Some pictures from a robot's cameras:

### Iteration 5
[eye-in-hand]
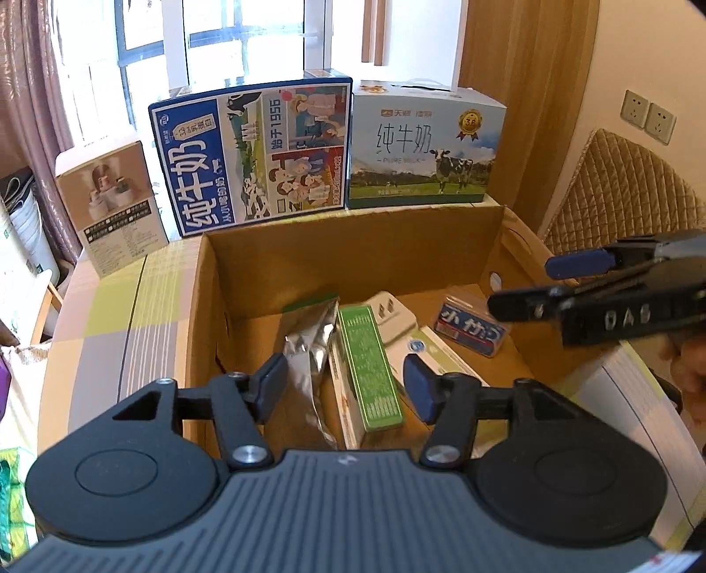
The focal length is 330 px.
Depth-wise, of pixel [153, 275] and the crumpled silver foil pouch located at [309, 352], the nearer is the crumpled silver foil pouch located at [309, 352].
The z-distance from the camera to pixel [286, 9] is 78.8in.
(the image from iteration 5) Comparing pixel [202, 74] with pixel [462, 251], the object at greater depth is pixel [202, 74].

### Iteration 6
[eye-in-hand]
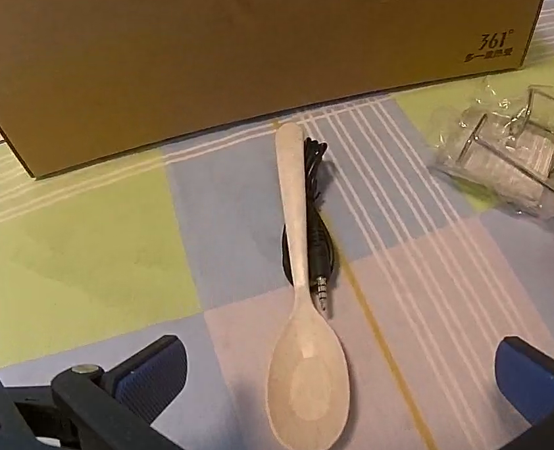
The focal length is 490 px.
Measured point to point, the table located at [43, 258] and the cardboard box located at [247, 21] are 6.5in apart.

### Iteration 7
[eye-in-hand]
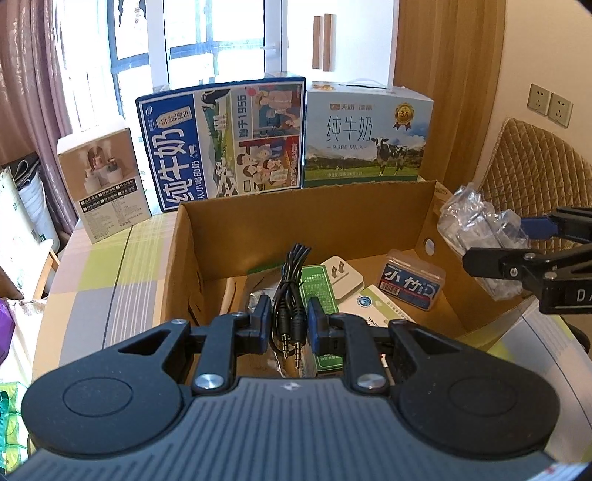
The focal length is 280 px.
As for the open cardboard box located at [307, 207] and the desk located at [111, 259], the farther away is the desk.
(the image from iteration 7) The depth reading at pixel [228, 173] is 18.8in.
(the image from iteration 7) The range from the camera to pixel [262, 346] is 3.9in.

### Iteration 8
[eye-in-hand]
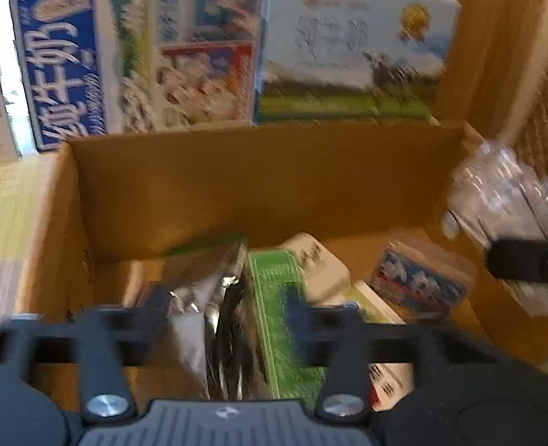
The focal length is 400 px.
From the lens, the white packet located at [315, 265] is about 12.4in away.
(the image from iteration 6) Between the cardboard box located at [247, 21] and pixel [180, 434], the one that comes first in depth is pixel [180, 434].
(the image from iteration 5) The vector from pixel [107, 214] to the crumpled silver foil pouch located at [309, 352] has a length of 13.7in.
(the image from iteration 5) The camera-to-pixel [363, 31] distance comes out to 30.3in.
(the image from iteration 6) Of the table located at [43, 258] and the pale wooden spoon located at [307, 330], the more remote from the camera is the table.
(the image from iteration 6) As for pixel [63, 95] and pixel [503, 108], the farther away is pixel [503, 108].
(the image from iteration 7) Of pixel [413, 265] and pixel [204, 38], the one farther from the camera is pixel [204, 38].
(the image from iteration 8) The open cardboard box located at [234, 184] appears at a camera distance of 11.3in.
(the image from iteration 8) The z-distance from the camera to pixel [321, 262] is 12.5in.
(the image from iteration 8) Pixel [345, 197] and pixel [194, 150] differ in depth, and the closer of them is pixel [194, 150].
